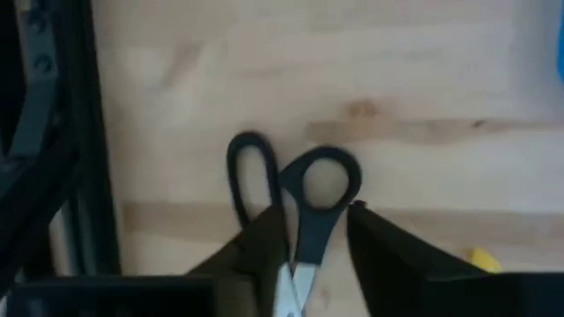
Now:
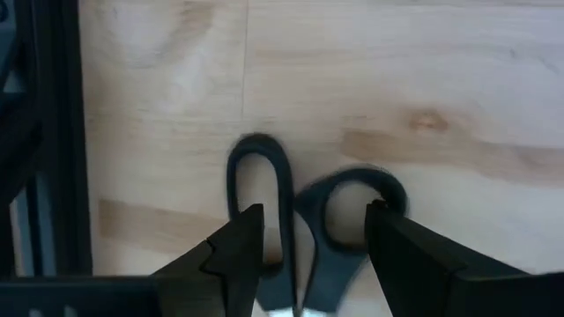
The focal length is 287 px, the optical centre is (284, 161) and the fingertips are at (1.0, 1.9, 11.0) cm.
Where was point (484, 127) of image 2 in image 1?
[406, 110]
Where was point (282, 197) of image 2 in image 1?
[270, 178]
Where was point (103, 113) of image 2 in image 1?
[121, 130]
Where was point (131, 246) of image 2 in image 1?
[151, 237]
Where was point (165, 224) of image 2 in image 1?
[178, 214]
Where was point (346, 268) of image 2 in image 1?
[326, 225]
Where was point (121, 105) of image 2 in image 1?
[135, 123]
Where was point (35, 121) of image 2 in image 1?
[74, 143]
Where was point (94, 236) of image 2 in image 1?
[120, 232]
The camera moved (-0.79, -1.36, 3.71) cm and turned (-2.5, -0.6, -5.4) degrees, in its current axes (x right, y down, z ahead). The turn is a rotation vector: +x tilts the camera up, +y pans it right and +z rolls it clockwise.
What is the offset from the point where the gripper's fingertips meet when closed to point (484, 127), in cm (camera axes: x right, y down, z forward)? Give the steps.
Match in image 1: (406, 110)
Lens distortion: small
Corrected for the turn = (406, 110) rotated by (2.5, 0.6, 5.4) degrees = (415, 109)
Disparity in x = 415 - 484 = -69 px
Pixels from centre = 415 - 284 = 131 px
Depth = (focal length * move right - pixels from centre * move ahead) / disparity = (287 * (-0.79) - 131 * 3.71) / (-69) = (-226.73 - 486.01) / (-69) = -712.74 / (-69) = 10.3 cm
Right of the camera = (x - centre x) * depth / focal length = (484 - 284) * 10.3 / 287 = 7.2 cm
Down from the camera = (y - centre y) * depth / focal length = (127 - 161) * 10.3 / 287 = -1.2 cm
From the fingertips = (right, down, depth) - fingertips = (7.2, -1.2, 10.3) - (1.0, 1.9, 11.0) = (6.2, -3.1, -0.7) cm
Between the fingers? no
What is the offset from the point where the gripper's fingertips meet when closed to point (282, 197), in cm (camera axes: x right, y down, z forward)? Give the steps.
Match in image 1: (270, 178)
Lens distortion: small
Corrected for the turn = (270, 178) rotated by (2.5, 0.6, 5.4) degrees = (272, 164)
Disparity in y = 164 - 197 = -33 px
Pixels from centre = 164 - 161 = 3 px
Depth = (focal length * move down - pixels from centre * move ahead) / disparity = (287 * (-1.36) - 3 * 3.71) / (-33) = (-390.32 - 11.13) / (-33) = -401.45 / (-33) = 12.2 cm
Right of the camera = (x - centre x) * depth / focal length = (282 - 284) * 12.2 / 287 = -0.1 cm
Down from the camera = (y - centre y) * depth / focal length = (197 - 161) * 12.2 / 287 = 1.5 cm
From the fingertips = (right, down, depth) - fingertips = (-0.1, 1.5, 12.2) - (1.0, 1.9, 11.0) = (-1.1, -0.4, 1.2) cm
Between the fingers? maybe
